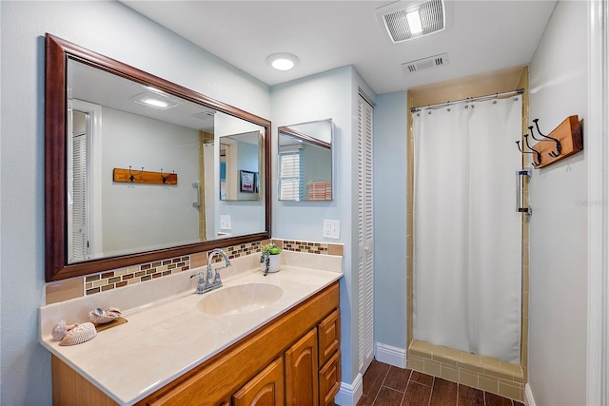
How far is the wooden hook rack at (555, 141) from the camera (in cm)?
106.4
